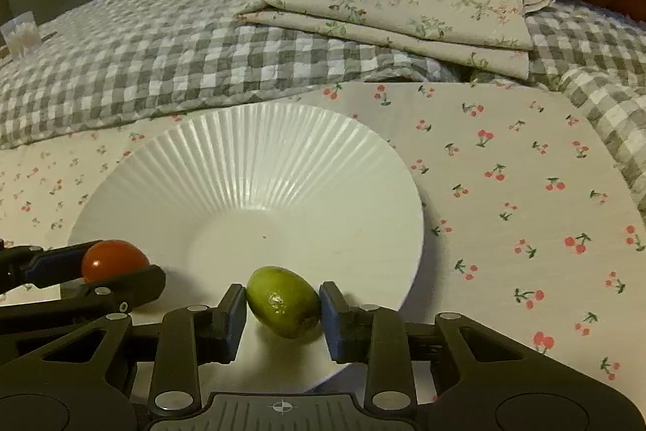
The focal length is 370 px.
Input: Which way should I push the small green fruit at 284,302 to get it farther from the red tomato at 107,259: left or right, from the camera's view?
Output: right
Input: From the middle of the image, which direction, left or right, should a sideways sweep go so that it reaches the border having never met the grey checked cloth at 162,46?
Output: right
